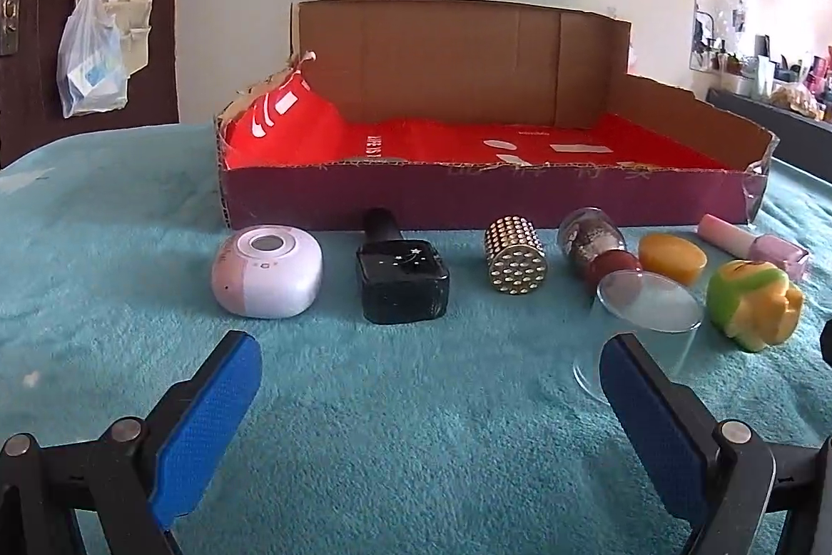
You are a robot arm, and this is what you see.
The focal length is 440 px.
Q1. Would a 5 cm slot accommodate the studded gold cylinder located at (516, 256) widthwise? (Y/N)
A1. Y

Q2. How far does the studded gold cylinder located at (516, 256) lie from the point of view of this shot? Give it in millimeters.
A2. around 182 mm

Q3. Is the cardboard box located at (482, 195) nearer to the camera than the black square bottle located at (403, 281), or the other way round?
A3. the black square bottle

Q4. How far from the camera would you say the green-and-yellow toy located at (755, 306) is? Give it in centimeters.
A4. around 13.5 cm

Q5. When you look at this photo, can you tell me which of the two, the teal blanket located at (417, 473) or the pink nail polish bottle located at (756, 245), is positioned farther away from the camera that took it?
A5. the pink nail polish bottle

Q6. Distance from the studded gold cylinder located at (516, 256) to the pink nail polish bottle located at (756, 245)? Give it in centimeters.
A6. around 15.2 cm

